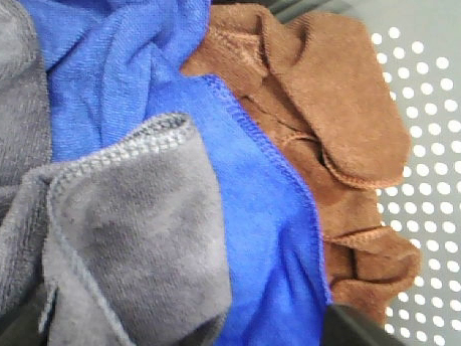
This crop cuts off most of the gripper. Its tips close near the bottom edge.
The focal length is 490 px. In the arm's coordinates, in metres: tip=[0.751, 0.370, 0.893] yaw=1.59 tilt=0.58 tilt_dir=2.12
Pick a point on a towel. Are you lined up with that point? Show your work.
Towel: pixel (121, 243)
Spot straight below the gripper: (87, 286)
Gap right in the image ~ 0.013 m
Gap up in the image ~ 0.015 m
Image right, in the arm's axes = (cos(yaw), sin(yaw)) = (cos(1.59), sin(1.59)) = (-0.019, 1.000)
Image up, in the arm's axes = (-sin(yaw), cos(yaw)) = (-1.000, -0.019)
Move = gap right * image right + gap up * image up = 0.013 * (-0.019, 1.000) + 0.015 * (-1.000, -0.019) = (-0.015, 0.013) m
Goal = tip + move = (0.751, 0.370) + (-0.015, 0.013) = (0.736, 0.383) m
Distance to move = sqrt((-0.015)**2 + 0.013**2) = 0.01985 m
Lined up (within 0.02 m)? 0.01985 < 0.02, so yes
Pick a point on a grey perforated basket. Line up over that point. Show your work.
Grey perforated basket: pixel (443, 92)
Spot straight below the gripper: (87, 286)
Gap right in the image ~ 0.176 m
Gap up in the image ~ 0.082 m
Image right, in the arm's axes = (cos(yaw), sin(yaw)) = (cos(1.59), sin(1.59)) = (-0.019, 1.000)
Image up, in the arm's axes = (-sin(yaw), cos(yaw)) = (-1.000, -0.019)
Move = gap right * image right + gap up * image up = 0.176 * (-0.019, 1.000) + 0.082 * (-1.000, -0.019) = (-0.085, 0.174) m
Goal = tip + move = (0.751, 0.370) + (-0.085, 0.174) = (0.666, 0.544) m
Distance to move = sqrt((-0.085)**2 + 0.174**2) = 0.194 m
Lined up already (within 0.02 m)? 0.194 >= 0.02, so no
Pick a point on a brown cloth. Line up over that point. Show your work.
Brown cloth: pixel (321, 102)
Spot straight below the gripper: (87, 286)
Gap right in the image ~ 0.132 m
Gap up in the image ~ 0.077 m
Image right, in the arm's axes = (cos(yaw), sin(yaw)) = (cos(1.59), sin(1.59)) = (-0.019, 1.000)
Image up, in the arm's axes = (-sin(yaw), cos(yaw)) = (-1.000, -0.019)
Move = gap right * image right + gap up * image up = 0.132 * (-0.019, 1.000) + 0.077 * (-1.000, -0.019) = (-0.080, 0.131) m
Goal = tip + move = (0.751, 0.370) + (-0.080, 0.131) = (0.671, 0.501) m
Distance to move = sqrt((-0.080)**2 + 0.131**2) = 0.153 m
Lined up already (within 0.02 m)? 0.153 >= 0.02, so no
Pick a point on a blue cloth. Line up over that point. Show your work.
Blue cloth: pixel (261, 243)
Spot straight below the gripper: (87, 286)
Gap right in the image ~ 0.111 m
Gap up in the image ~ 0.004 m
Image right, in the arm's axes = (cos(yaw), sin(yaw)) = (cos(1.59), sin(1.59)) = (-0.019, 1.000)
Image up, in the arm's axes = (-sin(yaw), cos(yaw)) = (-1.000, -0.019)
Move = gap right * image right + gap up * image up = 0.111 * (-0.019, 1.000) + 0.004 * (-1.000, -0.019) = (-0.006, 0.111) m
Goal = tip + move = (0.751, 0.370) + (-0.006, 0.111) = (0.745, 0.481) m
Distance to move = sqrt((-0.006)**2 + 0.111**2) = 0.111 m
Lined up already (within 0.02 m)? 0.111 >= 0.02, so no
